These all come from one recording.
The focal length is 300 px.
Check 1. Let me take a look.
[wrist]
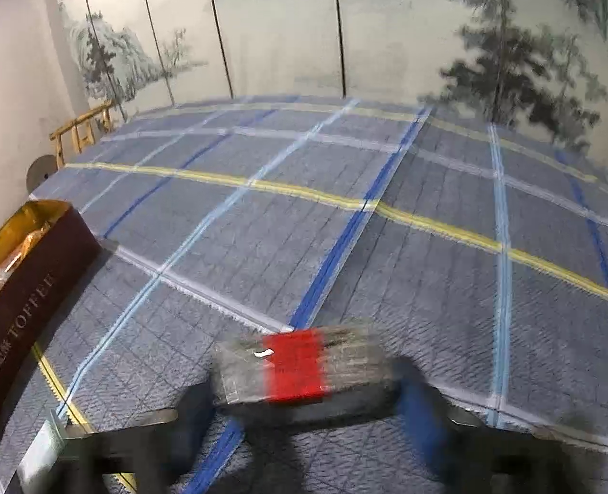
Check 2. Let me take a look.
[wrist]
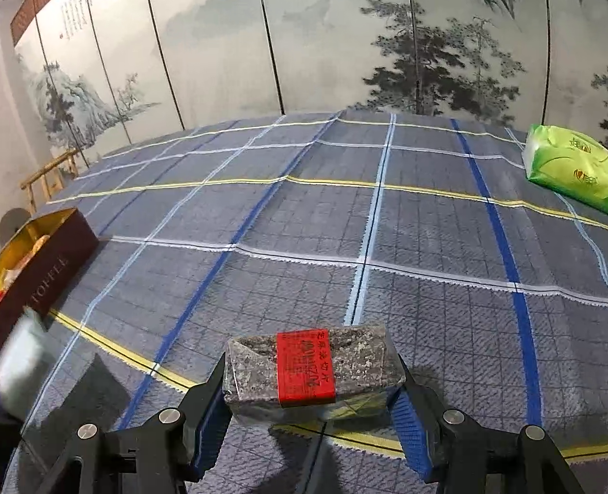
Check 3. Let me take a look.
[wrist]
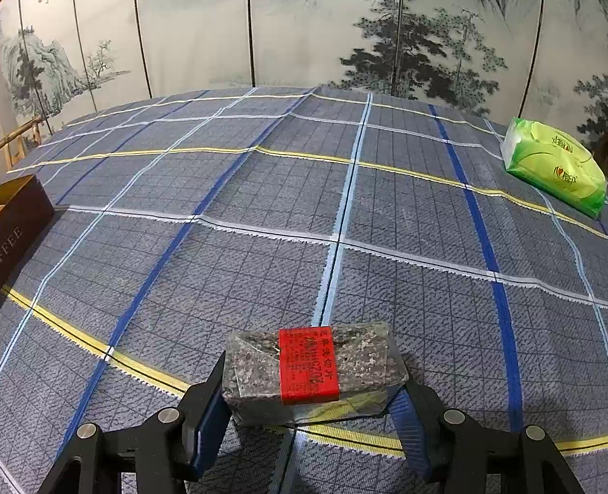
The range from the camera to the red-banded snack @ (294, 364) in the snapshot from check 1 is 9.1 cm.
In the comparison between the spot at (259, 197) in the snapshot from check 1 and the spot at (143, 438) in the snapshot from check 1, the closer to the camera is the spot at (143, 438) in the snapshot from check 1.
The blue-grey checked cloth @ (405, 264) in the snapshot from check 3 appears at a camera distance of 16.5 cm.
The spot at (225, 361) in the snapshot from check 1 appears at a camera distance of 9.3 cm.
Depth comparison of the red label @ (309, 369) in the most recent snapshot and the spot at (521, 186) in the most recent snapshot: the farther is the spot at (521, 186) in the most recent snapshot.
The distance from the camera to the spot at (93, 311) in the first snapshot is 16.5 cm.
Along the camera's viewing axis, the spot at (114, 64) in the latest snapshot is 97.4 cm out.
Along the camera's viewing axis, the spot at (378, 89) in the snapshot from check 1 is 84.5 cm out.
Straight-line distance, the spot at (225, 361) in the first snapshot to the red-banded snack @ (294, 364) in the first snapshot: 2.4 cm.
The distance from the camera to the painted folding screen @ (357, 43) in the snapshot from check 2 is 79.0 cm.
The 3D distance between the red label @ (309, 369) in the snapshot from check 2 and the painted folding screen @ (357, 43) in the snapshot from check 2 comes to 101.3 cm.
